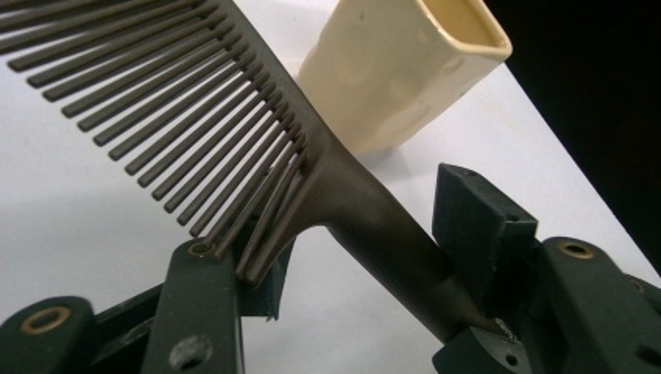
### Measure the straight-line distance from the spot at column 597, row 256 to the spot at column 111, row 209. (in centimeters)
18.0 cm.

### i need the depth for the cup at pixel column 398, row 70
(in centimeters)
18.0 cm.

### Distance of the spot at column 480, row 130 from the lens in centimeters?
37.6 cm.

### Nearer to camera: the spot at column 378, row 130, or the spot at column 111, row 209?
The spot at column 111, row 209.

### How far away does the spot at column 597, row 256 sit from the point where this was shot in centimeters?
6.9 cm.

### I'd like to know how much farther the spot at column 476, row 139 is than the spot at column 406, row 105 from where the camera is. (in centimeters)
16.8 cm.

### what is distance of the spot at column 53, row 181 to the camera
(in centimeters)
15.0 cm.

